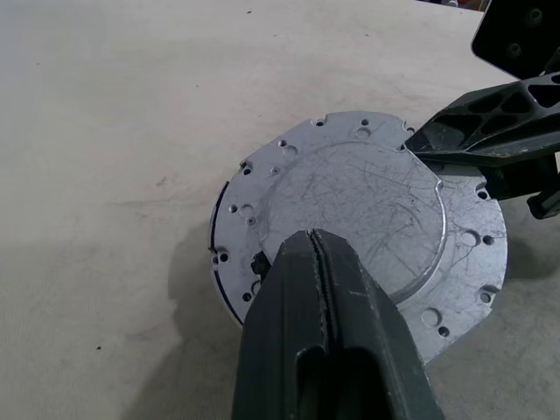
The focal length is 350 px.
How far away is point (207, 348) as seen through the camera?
0.379 ft

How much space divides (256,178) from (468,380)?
101mm

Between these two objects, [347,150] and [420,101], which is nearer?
[347,150]

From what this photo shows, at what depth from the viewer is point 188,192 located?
16.1 centimetres

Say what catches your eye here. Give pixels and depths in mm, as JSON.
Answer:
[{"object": "lid", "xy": [359, 219], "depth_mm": 108}]

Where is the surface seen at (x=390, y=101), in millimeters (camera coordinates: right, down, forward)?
(75, -74, 228)

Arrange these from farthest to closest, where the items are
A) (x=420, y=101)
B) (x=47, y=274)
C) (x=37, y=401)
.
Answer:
(x=420, y=101), (x=47, y=274), (x=37, y=401)

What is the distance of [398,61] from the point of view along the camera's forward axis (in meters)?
0.266

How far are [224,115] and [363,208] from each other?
0.122 meters

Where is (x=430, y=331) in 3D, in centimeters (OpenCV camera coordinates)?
(4.2, 3.2, 9.4)

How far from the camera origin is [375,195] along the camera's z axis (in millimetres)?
111

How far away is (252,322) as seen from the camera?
0.065 metres

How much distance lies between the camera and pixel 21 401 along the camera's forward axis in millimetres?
103

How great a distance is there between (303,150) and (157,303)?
0.255 ft

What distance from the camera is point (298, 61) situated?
253 mm

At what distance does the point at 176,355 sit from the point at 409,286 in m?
0.078

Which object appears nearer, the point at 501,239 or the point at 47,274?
the point at 501,239

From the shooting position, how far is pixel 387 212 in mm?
108
